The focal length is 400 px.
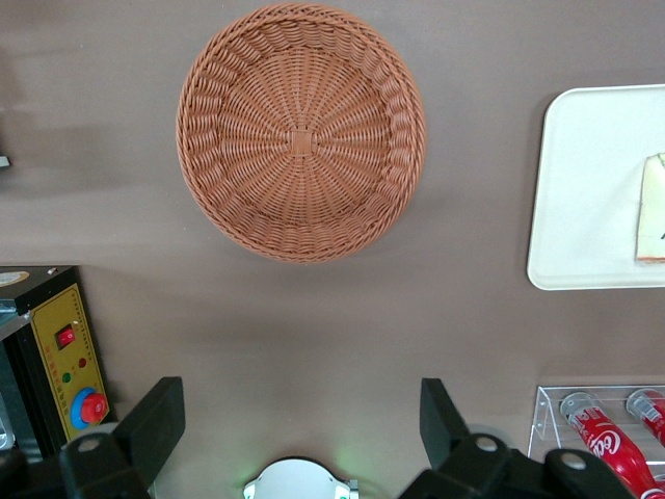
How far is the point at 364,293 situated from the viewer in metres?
0.590

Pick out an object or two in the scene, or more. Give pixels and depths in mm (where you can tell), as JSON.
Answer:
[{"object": "basket", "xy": [300, 156], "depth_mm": 515}, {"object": "tray", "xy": [582, 187], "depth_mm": 526}, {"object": "yellow panel", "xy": [68, 359], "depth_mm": 567}, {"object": "sandwich", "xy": [653, 212]}]

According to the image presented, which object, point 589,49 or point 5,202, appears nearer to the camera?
point 589,49

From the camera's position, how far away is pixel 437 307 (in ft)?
1.945

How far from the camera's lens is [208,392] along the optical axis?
0.658 meters

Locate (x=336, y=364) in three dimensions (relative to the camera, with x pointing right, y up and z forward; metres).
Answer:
(0.001, -0.171, 0.631)

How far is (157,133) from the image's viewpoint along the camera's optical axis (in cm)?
52.5

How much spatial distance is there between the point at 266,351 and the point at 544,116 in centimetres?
50.7

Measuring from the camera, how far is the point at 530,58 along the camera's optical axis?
1.572 feet

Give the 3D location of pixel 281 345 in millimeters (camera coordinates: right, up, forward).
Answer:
(-84, -140, 624)

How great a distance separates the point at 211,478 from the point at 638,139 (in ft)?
2.766

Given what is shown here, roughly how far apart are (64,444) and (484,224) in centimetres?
66.1

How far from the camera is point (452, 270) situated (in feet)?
1.880

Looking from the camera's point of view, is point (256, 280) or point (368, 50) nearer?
point (368, 50)

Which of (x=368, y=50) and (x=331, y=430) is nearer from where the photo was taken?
(x=368, y=50)

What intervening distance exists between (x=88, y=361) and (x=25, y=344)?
0.122m

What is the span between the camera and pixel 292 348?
62.5cm

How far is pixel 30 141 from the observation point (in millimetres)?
534
